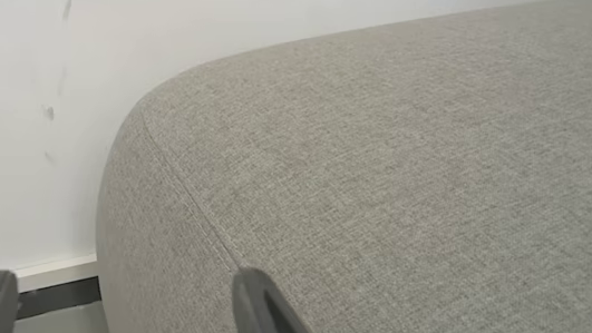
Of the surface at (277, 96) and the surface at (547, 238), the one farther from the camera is the surface at (277, 96).
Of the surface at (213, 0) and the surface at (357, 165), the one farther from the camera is the surface at (213, 0).
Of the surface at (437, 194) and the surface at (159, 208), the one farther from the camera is the surface at (159, 208).
